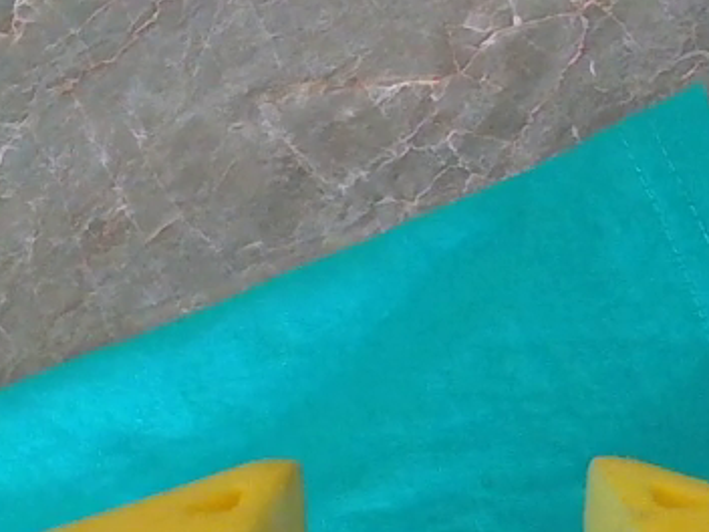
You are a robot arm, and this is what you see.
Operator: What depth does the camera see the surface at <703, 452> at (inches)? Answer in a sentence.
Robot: From the lens, the surface at <703, 452> is about 5.9 in away.
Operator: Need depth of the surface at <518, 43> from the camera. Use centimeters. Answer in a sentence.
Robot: The camera is separated from the surface at <518, 43> by 16.7 cm.
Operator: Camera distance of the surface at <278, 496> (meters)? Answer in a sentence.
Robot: Seen from the camera, the surface at <278, 496> lies at a depth of 0.084 m.
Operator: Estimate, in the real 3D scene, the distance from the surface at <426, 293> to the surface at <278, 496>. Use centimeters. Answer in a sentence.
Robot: In the real scene, the surface at <426, 293> and the surface at <278, 496> are separated by 9.2 cm, point to point.
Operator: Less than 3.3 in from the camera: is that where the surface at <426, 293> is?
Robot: no
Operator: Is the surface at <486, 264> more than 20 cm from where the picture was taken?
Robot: no
